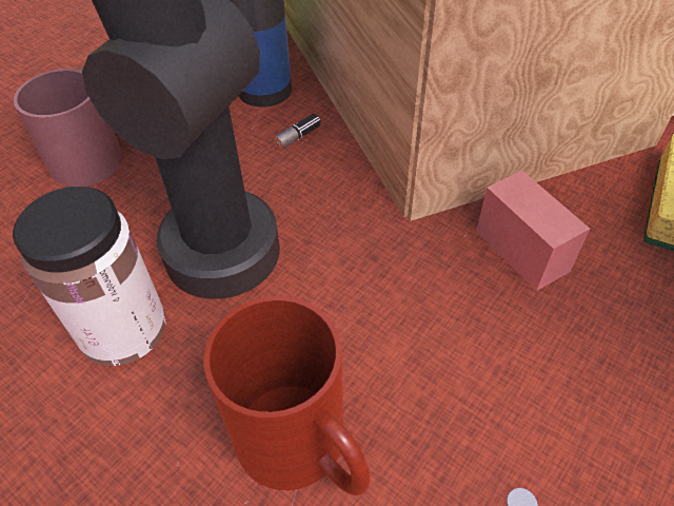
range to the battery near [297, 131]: 58.9 centimeters
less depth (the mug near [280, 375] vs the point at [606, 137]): the mug near [280, 375]
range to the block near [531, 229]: 45.3 centimeters
